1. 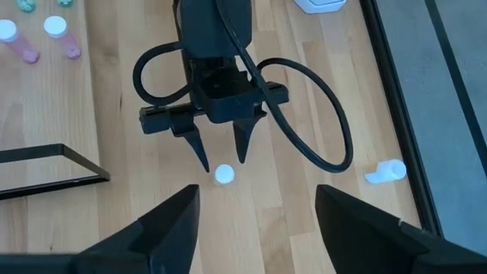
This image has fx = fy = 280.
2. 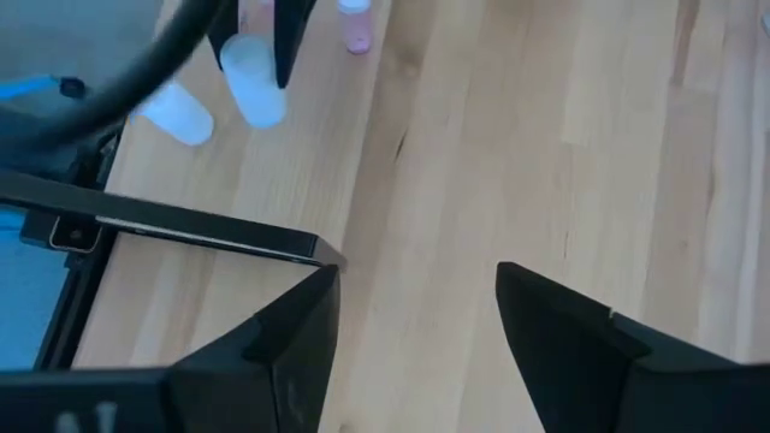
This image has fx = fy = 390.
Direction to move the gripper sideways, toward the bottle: left.
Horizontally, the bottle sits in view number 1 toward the left.
